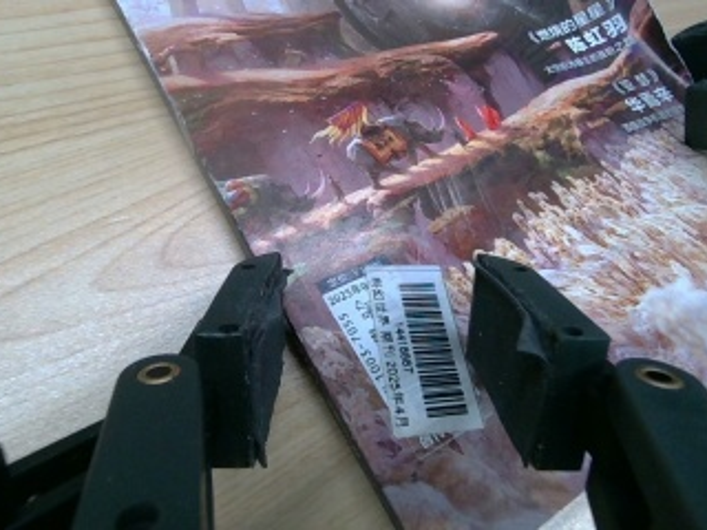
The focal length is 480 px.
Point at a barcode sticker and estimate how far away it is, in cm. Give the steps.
Pixel: (423, 341)
Endpoints: (404, 268), (440, 434)
Apparent size = √((440 - 404)² + (434 - 268)²) = 170 px
Physical size ≈ 3.5 cm
Depth = focal length · physical size / apparent size = 480 · 3.5 / 170 = 9.9 cm
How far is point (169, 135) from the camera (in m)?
0.14
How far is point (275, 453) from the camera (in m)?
0.10
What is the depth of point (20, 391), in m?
0.10
